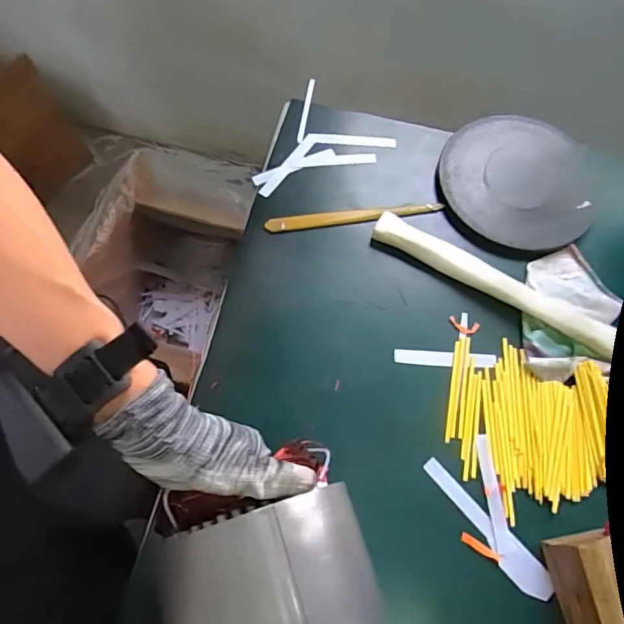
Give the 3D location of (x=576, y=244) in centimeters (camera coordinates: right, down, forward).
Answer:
(31.3, -7.9, 58.7)

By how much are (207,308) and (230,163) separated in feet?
1.757

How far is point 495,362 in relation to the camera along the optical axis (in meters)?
0.533

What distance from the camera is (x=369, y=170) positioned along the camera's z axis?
631mm

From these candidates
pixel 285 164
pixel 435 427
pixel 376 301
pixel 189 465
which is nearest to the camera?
pixel 189 465

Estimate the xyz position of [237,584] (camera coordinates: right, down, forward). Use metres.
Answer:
(-0.047, 0.173, 0.315)

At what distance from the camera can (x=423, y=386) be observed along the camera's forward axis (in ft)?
1.714

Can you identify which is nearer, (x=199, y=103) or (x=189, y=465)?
(x=189, y=465)

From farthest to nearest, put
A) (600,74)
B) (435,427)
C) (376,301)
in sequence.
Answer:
(600,74), (376,301), (435,427)

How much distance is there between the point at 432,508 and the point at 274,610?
0.214 metres

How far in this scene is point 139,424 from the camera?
29.7 cm

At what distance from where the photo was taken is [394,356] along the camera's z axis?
0.535 meters

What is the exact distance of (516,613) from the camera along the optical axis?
0.445 m

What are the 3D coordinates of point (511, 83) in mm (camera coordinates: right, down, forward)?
(485, -556, 1206)

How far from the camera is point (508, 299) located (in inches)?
21.77

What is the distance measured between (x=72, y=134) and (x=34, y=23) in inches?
10.14

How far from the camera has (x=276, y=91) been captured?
120.5cm

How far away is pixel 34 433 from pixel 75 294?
0.279ft

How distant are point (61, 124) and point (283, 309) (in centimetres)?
108.5

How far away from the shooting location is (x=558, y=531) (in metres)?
0.468
